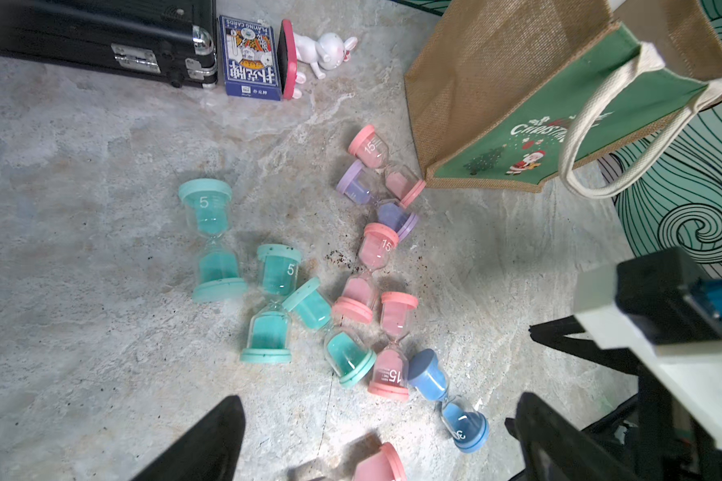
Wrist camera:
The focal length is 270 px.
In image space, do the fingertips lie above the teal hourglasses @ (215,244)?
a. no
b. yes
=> a
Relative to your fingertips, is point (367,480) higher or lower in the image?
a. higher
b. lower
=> b
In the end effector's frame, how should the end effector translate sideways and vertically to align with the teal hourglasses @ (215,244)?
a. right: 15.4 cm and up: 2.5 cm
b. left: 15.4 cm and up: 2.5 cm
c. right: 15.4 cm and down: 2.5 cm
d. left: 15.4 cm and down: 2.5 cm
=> d
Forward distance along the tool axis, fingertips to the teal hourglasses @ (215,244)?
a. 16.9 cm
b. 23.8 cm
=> a
